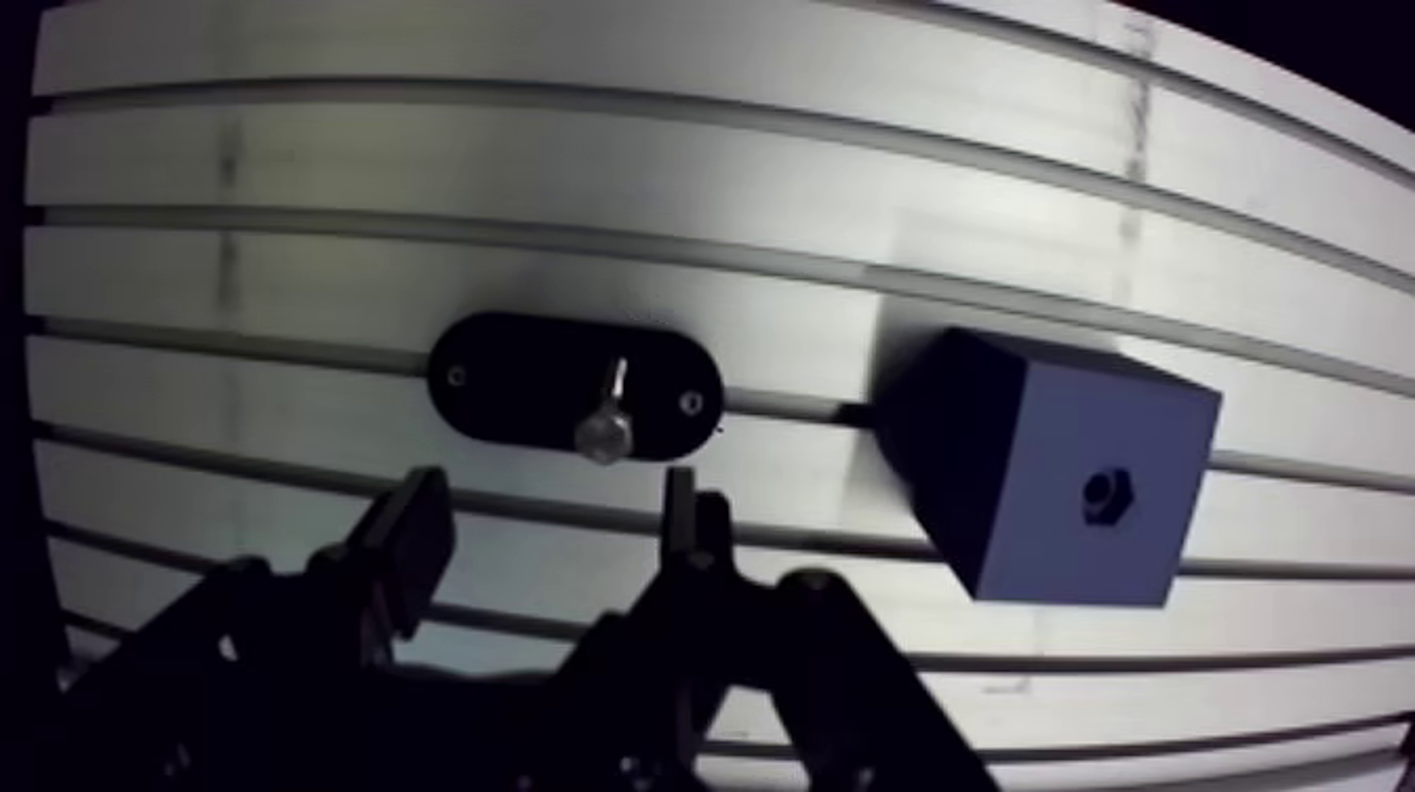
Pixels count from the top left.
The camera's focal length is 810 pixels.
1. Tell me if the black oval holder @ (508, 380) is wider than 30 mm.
yes
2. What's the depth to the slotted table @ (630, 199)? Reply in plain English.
The distance between the camera and the slotted table @ (630, 199) comes out to 268 mm.
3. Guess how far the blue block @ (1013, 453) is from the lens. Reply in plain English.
The blue block @ (1013, 453) is at a depth of 218 mm.
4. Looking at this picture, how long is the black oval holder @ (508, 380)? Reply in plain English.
A ruler laid along the black oval holder @ (508, 380) would read about 104 mm.
